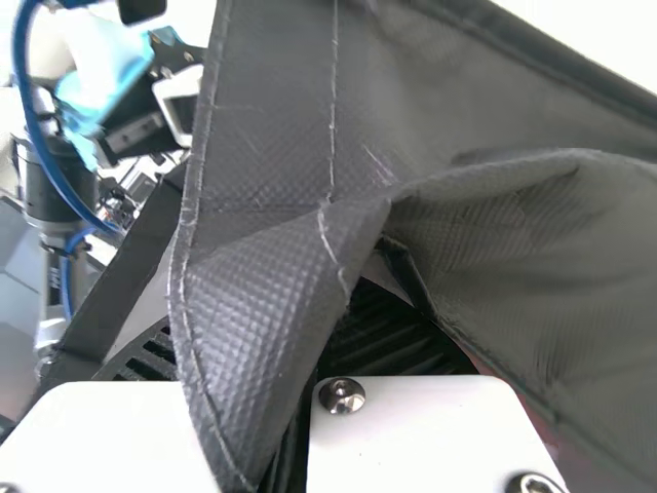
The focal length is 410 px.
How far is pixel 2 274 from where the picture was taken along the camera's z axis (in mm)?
1957
